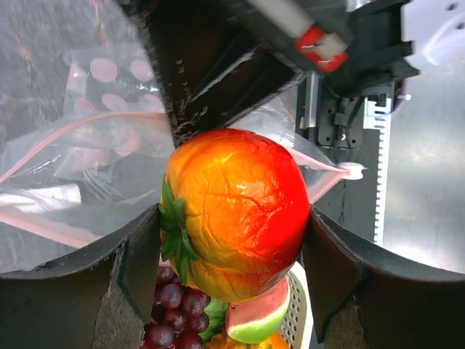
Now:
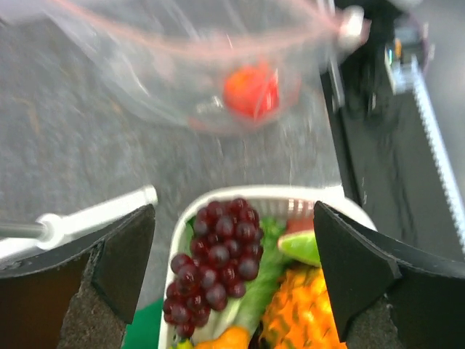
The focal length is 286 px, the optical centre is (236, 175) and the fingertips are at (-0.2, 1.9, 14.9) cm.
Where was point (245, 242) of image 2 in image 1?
[192, 316]
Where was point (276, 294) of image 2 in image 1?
out of view
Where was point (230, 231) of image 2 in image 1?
[177, 303]
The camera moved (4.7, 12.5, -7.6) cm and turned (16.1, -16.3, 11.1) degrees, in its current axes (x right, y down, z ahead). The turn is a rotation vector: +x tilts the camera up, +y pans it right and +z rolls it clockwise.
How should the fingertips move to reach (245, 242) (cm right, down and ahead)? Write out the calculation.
Same point in image 1: (192, 316)
Lens distortion: small
Without the rotation = (192, 316) rotated by (-16.1, 16.3, -11.1) degrees = (317, 437)
Parallax in y = 437 − 242 = 195 px
Pixels from centre = 437 − 175 = 262 px
Depth = (focal length × move down − pixels from centre × move ahead) / parallax = (286 × 12.5 − 262 × (-7.6)) / 195 = (3575 − (-1991.2)) / 195 = 5566.2 / 195 = 28.5 cm
Right of the camera = (x − centre x) × depth / focal length = (245 − 236) × 28.5 / 286 = 0.9 cm
Down from the camera = (y − centre y) × depth / focal length = (242 − 175) × 28.5 / 286 = 6.7 cm
Offset = (right, down, depth) − fingertips = (0.9, 6.7, 28.5) − (-0.2, 1.9, 14.9) = (1.1, 4.8, 13.6) cm
Would closing now pinch that exact spot? no
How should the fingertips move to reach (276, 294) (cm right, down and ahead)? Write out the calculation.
Same point in image 1: out of view, so can't triangulate
Depth ≈ 28.4 cm
Right of the camera = (x − centre x) × depth / focal length = (276 − 236) × 28.4 / 286 = 4.0 cm
Down from the camera = (y − centre y) × depth / focal length = (294 − 175) × 28.4 / 286 = 11.8 cm
Offset = (right, down, depth) − fingertips = (4.0, 11.8, 28.4) − (-0.2, 1.9, 14.9) = (4.2, 9.9, 13.5) cm
Would closing now pinch that exact spot? no
